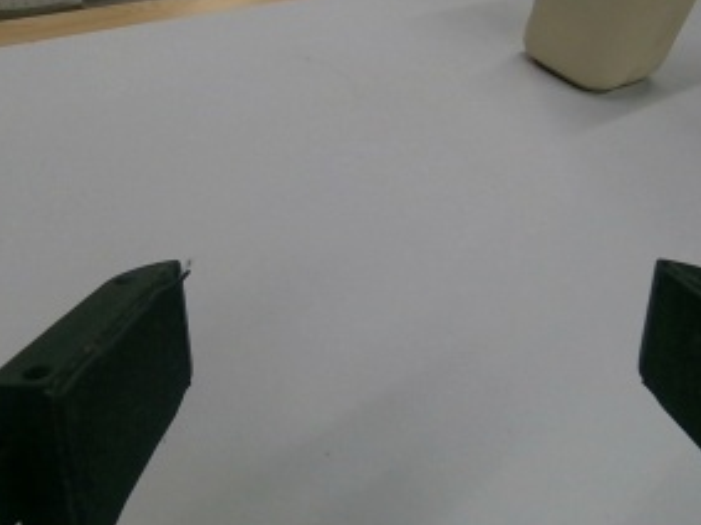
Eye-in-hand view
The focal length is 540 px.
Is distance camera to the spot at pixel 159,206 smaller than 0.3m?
Yes.
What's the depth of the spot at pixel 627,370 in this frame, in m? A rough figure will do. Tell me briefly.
Depth: 0.20m.
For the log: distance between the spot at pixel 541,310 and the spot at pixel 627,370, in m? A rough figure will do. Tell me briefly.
~0.04m
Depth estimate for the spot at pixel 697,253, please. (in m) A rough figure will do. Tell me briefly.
0.25m or so.
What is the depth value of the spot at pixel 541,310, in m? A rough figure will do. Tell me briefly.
0.22m from the camera.
